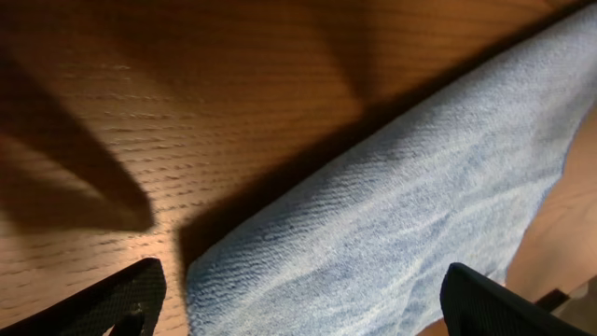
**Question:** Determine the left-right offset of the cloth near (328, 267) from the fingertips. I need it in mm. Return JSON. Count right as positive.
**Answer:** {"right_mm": 15}

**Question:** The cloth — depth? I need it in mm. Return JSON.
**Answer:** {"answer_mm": 153}

